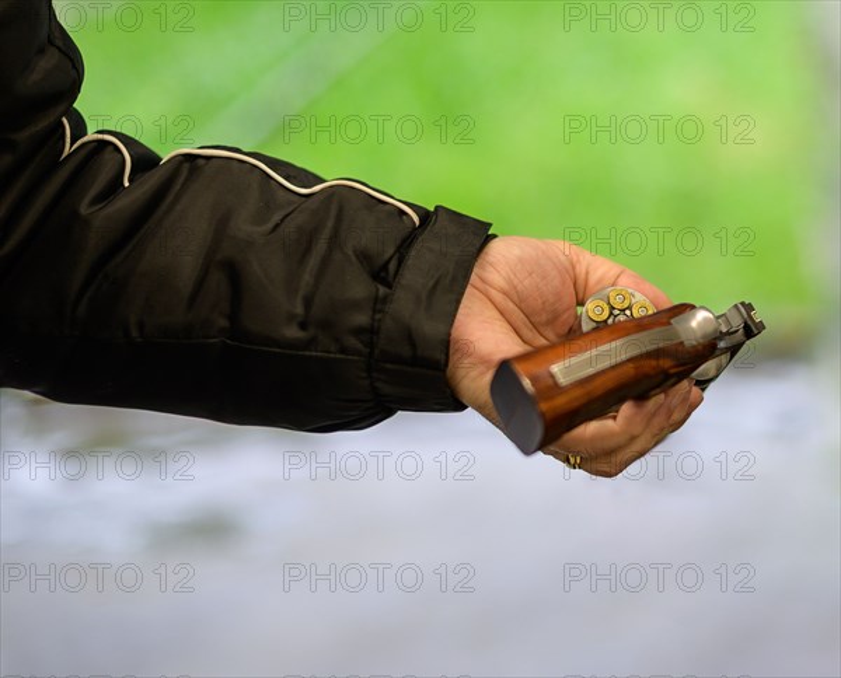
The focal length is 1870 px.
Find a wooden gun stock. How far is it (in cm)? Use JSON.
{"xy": [595, 374], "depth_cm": 104.0}
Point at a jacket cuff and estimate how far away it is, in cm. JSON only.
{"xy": [426, 314], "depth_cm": 109.9}
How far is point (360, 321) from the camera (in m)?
1.105
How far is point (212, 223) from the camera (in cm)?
112.7
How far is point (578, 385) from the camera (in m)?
1.026
